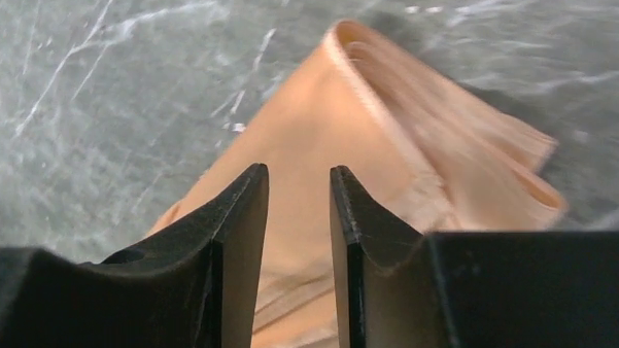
the cloth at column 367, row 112 left-right relation to gripper	Right
the cloth depth (from camera)	21.3 cm
